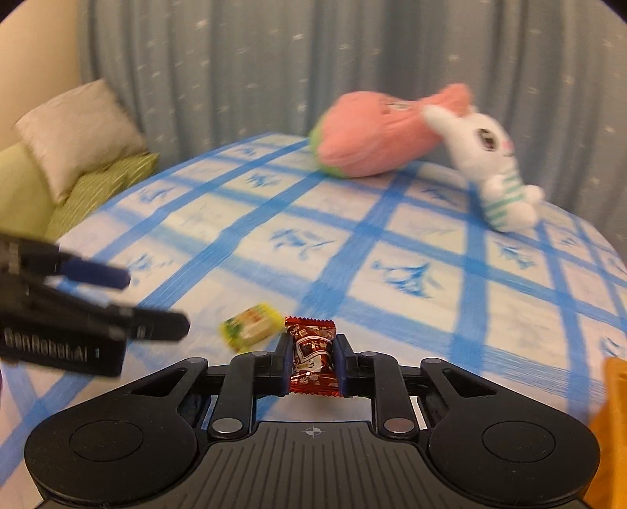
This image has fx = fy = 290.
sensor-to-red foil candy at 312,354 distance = 12.6 centimeters
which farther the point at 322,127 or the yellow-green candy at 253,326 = the point at 322,127
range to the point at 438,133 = 30.3 centimeters
